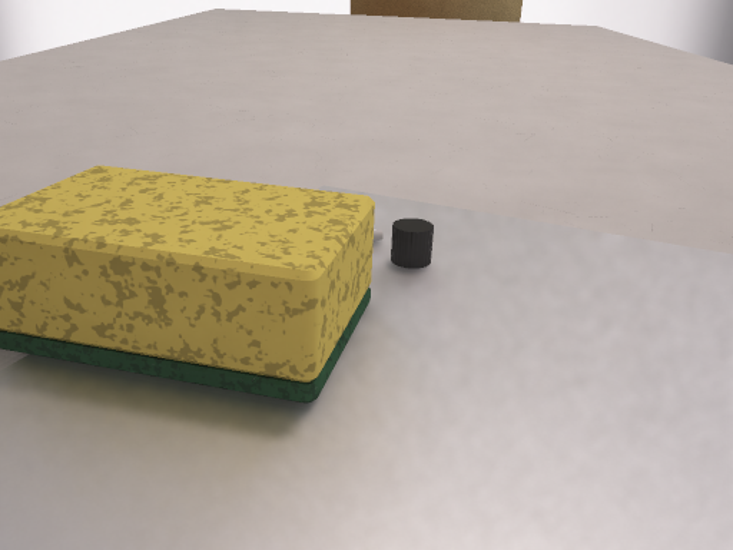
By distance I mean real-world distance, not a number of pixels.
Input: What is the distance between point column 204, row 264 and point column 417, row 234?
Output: 11.1 centimeters
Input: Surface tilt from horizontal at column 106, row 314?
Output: 90 degrees
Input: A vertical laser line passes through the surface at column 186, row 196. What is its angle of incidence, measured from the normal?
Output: 0 degrees
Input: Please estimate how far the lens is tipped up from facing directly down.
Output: 66 degrees
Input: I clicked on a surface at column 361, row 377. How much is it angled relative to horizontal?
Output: 0 degrees
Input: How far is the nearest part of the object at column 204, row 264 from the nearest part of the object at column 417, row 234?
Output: 3.3 centimeters
